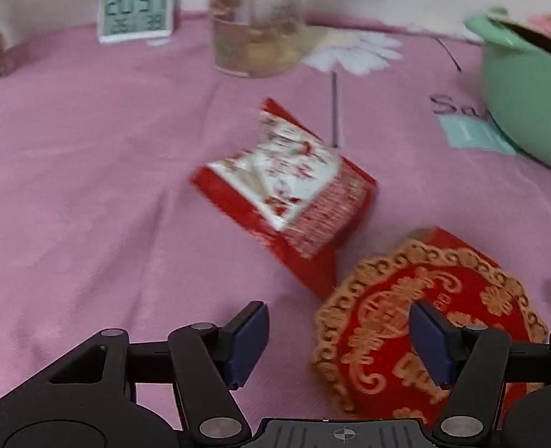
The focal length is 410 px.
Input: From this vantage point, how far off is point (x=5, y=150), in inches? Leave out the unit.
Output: 11.0
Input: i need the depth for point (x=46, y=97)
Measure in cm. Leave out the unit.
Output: 33.1
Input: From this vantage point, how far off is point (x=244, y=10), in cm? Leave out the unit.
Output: 32.0
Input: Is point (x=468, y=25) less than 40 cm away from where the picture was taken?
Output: Yes.
